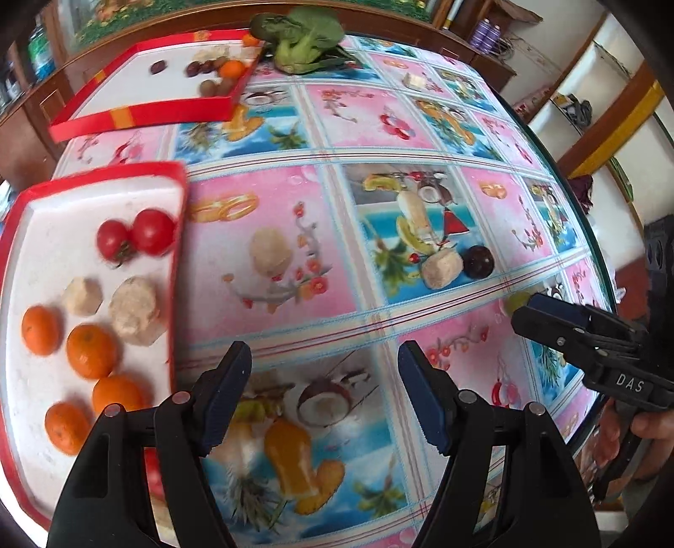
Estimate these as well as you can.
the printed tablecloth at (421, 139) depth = 9.9in.
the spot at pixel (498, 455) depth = 5.6in.
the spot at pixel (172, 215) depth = 6.5in.
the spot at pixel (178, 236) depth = 5.4in.
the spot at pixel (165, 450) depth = 1.9in.
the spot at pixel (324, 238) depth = 7.3in.
